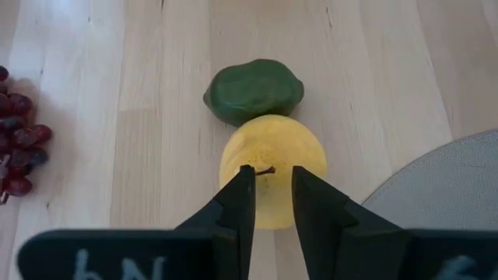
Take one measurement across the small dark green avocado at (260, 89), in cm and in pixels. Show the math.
Physical span ≈ 7.5 cm
Edge pixels: (204, 102), (299, 81)
Apparent span = √((299 − 204)² + (102 − 81)²) = 97 px
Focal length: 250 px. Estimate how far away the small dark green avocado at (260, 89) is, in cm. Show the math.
Distance = focal length × physical span ÷ apparent span = 250 × 7.5 ÷ 97 = 19.3 cm
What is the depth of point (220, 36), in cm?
24.2
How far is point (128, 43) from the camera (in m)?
0.259
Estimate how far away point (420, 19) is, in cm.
21.3
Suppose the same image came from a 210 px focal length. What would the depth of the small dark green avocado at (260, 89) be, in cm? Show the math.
Distance = focal length × physical span ÷ apparent span = 210 × 7.5 ÷ 97 = 16.2 cm
